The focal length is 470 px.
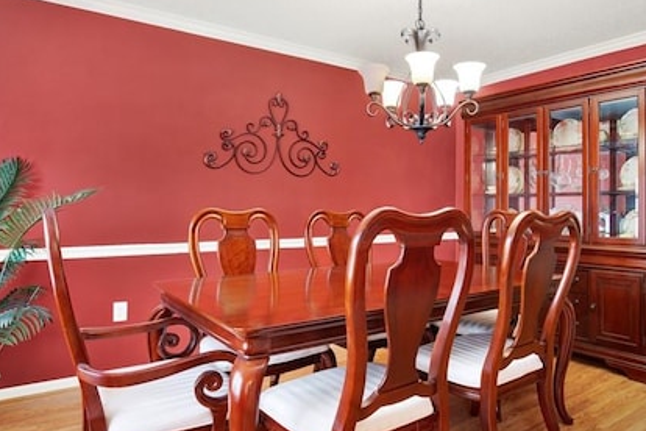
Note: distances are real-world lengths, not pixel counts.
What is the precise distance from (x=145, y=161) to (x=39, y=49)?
0.81m

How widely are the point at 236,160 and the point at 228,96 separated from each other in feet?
1.46

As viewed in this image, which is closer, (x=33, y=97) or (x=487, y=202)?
(x=33, y=97)

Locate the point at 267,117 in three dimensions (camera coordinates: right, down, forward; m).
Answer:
(-0.39, -0.72, 3.51)

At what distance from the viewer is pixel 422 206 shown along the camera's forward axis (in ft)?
14.3

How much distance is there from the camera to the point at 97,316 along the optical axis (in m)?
2.99

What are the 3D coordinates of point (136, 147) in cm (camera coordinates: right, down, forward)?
(-114, -43, 308)

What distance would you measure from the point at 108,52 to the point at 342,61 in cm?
169

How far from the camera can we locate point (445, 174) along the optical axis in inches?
179

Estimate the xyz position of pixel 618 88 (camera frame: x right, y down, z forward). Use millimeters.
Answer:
(1908, -820, 2847)

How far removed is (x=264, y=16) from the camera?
3079mm

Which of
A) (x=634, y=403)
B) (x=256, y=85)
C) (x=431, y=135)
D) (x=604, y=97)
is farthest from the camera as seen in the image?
(x=431, y=135)

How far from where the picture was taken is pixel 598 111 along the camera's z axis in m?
2.98

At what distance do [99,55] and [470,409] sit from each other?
9.61ft

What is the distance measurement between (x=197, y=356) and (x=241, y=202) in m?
2.04

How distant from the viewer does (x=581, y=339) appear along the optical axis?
3.05m

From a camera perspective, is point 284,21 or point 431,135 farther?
point 431,135

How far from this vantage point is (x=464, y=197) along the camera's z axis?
4.06 metres

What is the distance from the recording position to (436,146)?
4466 millimetres

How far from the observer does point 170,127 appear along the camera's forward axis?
3.18 meters

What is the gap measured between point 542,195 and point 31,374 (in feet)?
11.2

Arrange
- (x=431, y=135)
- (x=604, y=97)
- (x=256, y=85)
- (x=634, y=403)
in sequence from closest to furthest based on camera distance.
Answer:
(x=634, y=403) < (x=604, y=97) < (x=256, y=85) < (x=431, y=135)

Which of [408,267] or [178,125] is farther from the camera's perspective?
[178,125]
